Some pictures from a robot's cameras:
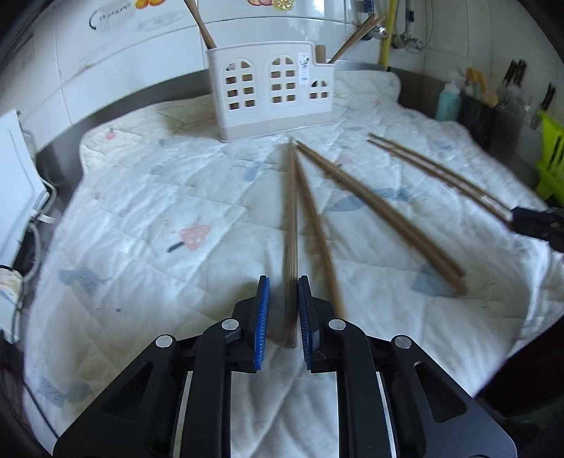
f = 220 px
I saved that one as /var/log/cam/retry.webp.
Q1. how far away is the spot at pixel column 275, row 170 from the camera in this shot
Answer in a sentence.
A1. It's 223mm away.

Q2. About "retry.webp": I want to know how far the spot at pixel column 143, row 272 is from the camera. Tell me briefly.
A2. 137mm from the camera.

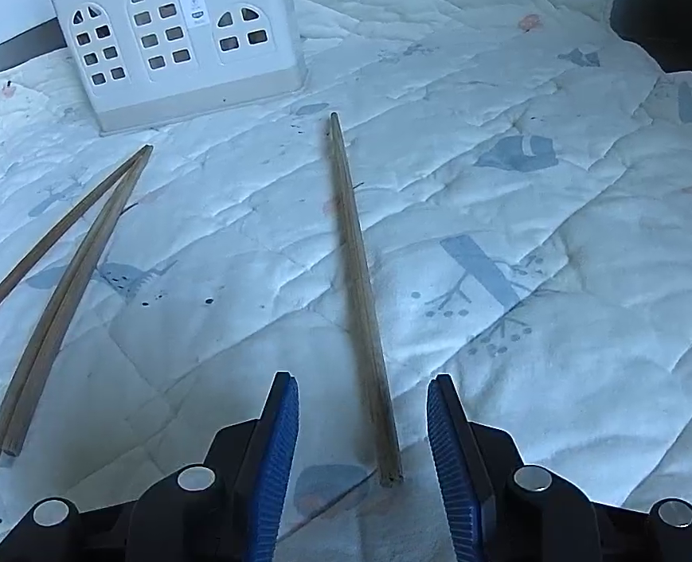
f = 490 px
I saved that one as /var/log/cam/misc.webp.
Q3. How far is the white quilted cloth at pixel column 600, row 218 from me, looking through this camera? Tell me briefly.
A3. 192mm or so.

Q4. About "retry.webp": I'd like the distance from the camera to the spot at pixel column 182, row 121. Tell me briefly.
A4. Somewhere near 355mm.

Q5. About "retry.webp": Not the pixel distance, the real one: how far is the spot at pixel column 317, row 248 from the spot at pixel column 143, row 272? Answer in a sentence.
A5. I get 131mm.

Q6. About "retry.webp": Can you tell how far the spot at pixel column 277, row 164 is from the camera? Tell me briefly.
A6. Depth: 232mm.

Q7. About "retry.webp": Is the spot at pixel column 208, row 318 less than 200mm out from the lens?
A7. yep

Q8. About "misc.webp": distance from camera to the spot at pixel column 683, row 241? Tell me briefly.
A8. Estimated at 172mm.

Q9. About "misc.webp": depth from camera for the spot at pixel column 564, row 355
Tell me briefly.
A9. Roughly 147mm from the viewpoint.

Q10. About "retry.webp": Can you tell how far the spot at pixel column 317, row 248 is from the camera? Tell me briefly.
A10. Approximately 149mm.

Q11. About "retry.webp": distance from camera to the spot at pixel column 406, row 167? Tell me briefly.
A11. 225mm or so.

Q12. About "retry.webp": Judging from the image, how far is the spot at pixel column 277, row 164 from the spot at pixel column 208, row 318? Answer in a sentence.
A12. They're about 174mm apart.

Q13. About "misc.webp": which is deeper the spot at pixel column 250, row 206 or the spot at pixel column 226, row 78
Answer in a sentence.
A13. That would be the spot at pixel column 226, row 78.

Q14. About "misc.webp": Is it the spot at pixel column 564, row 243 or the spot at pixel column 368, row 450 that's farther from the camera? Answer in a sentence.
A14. I'd go with the spot at pixel column 564, row 243.

